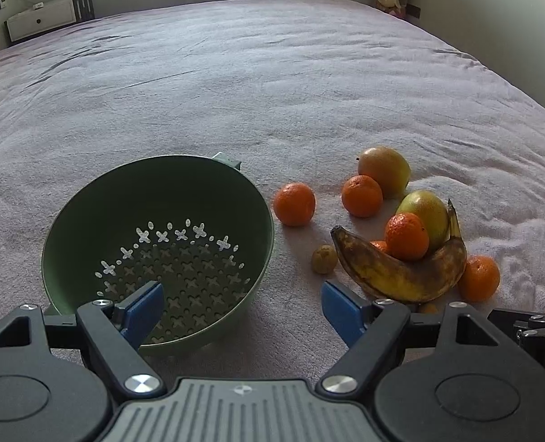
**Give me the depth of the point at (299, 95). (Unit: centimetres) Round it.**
57

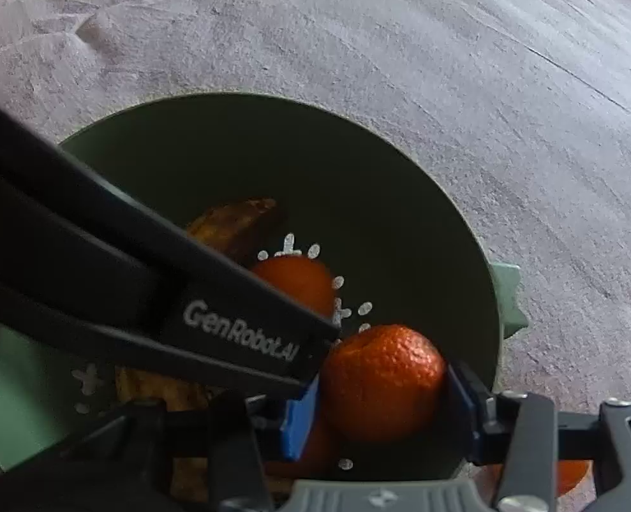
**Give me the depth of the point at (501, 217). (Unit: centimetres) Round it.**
31

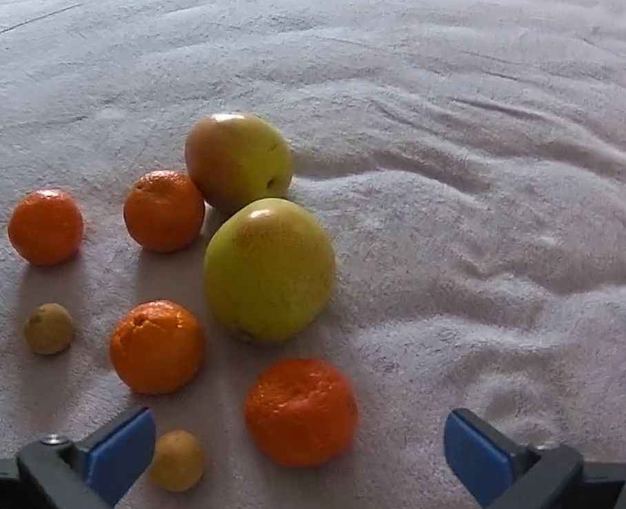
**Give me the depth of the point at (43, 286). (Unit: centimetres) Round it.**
28

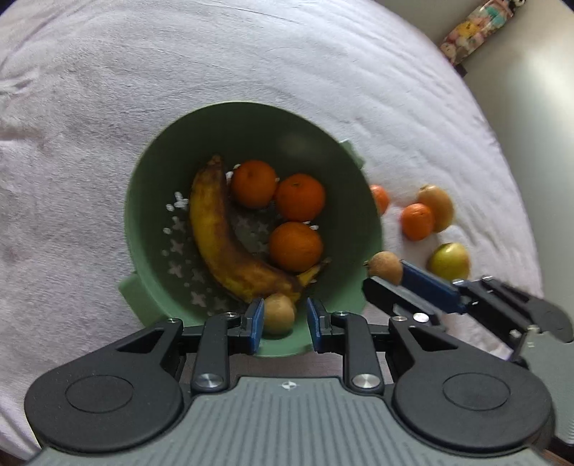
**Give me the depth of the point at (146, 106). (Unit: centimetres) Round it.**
24

